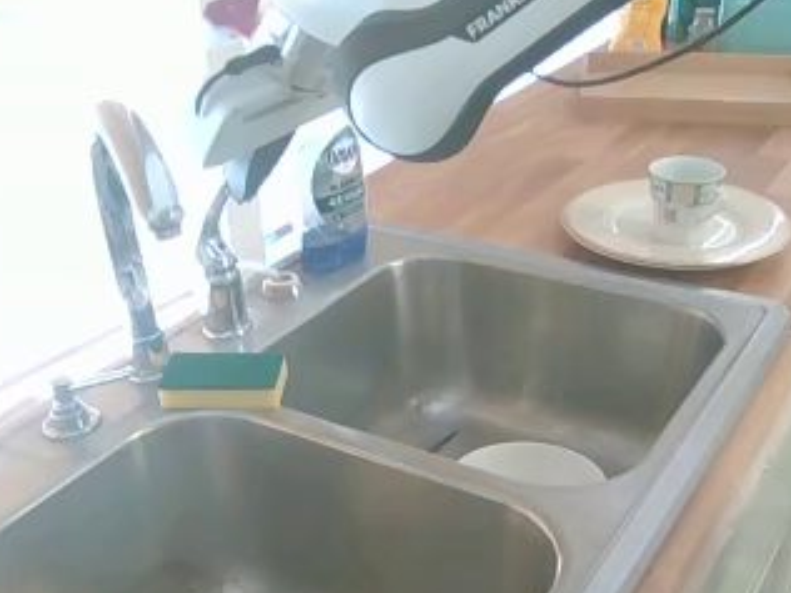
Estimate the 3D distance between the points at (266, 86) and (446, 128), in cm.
17.7
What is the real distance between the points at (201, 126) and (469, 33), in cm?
23.7
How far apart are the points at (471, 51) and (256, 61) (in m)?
0.20
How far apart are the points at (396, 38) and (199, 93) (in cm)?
17.6
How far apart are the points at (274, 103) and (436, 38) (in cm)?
21.0
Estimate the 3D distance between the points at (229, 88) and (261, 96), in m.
0.03
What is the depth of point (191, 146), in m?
0.73
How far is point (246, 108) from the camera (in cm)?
71.4
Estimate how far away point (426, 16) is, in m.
0.58
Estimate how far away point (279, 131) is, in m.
0.79
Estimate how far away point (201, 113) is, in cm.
70.8
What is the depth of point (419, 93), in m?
0.59
